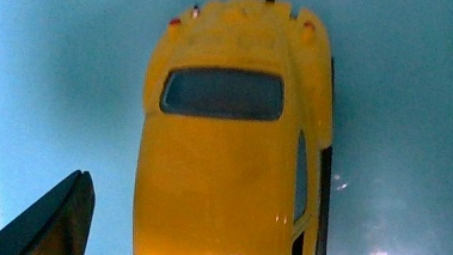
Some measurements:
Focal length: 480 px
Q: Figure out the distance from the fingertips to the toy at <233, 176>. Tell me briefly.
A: 13 mm.
